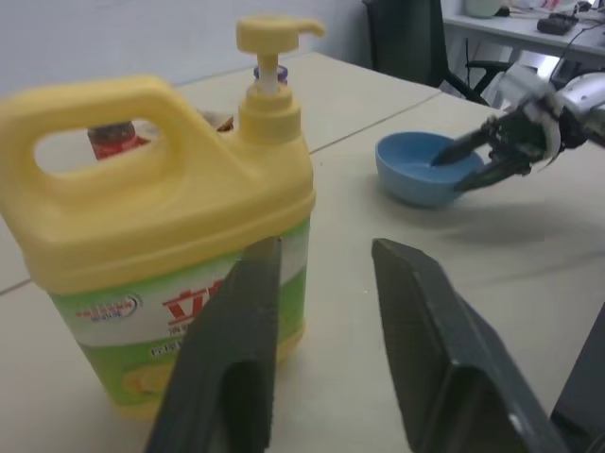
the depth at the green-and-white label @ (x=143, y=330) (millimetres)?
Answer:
Approx. 164 millimetres.
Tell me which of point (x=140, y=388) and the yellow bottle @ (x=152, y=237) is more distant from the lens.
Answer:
Point (x=140, y=388).
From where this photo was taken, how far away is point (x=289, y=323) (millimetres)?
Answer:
Approx. 214 millimetres.
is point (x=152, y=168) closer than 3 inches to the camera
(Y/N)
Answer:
N.
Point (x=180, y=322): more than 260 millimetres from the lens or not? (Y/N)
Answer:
N.
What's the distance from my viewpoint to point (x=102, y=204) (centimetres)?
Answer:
Approx. 13.7 centimetres.
